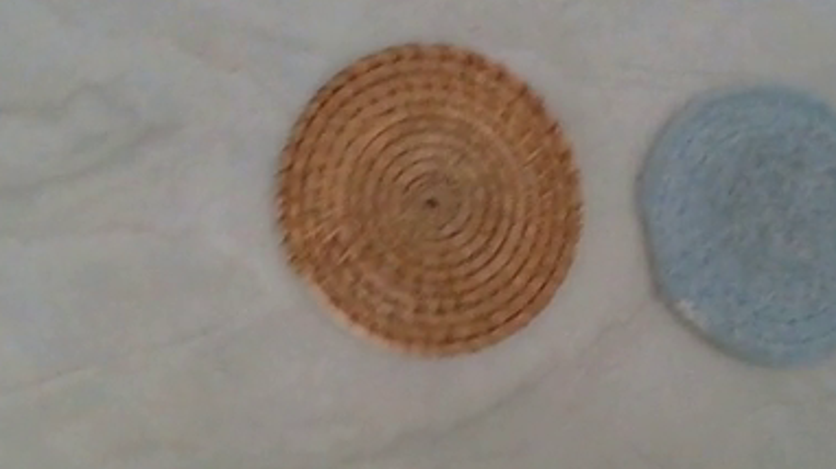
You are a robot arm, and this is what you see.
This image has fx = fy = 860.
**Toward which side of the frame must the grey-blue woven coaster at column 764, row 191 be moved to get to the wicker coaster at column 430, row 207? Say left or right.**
left

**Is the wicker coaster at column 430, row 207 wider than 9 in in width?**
No.

